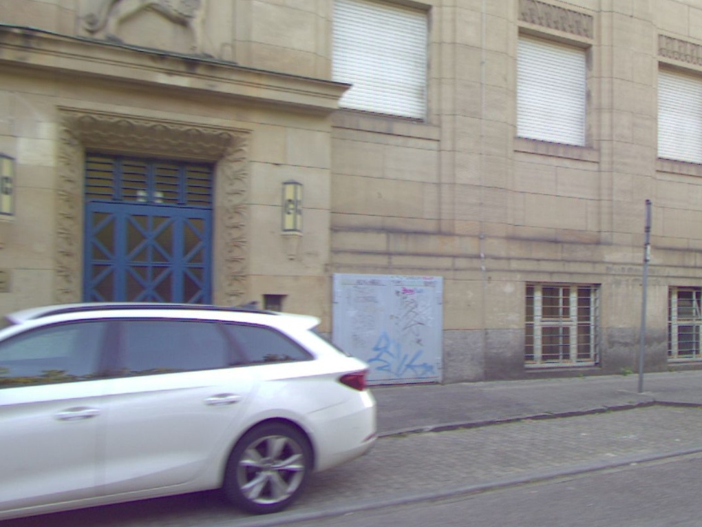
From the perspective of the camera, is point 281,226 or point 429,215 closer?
point 281,226

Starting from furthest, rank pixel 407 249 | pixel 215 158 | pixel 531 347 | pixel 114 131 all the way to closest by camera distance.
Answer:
pixel 531 347, pixel 407 249, pixel 215 158, pixel 114 131

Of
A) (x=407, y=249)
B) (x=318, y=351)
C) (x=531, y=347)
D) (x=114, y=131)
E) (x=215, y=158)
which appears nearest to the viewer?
(x=318, y=351)

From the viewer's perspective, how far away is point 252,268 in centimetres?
912

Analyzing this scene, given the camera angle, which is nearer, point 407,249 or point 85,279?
point 85,279

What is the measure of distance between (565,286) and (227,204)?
5.99m

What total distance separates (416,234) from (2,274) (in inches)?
217

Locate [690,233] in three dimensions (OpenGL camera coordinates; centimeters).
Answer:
(674, 57, -1308)

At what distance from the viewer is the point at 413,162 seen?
10.5 metres

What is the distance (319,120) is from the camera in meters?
9.62

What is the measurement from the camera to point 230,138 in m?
9.17

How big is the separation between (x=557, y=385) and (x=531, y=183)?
345 cm

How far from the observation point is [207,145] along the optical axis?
9.30m

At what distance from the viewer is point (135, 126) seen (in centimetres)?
873

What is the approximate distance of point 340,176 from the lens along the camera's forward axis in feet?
33.0

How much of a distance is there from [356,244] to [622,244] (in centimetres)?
537

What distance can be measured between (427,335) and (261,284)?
2.70 m

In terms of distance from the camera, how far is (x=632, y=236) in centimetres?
1226

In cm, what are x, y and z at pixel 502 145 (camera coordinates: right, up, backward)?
(253, 188, -1114)

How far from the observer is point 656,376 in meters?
11.0

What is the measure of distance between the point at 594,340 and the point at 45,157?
355 inches

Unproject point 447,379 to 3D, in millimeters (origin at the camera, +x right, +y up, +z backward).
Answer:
(1481, -1703, -10276)

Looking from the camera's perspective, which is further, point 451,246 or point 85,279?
point 451,246
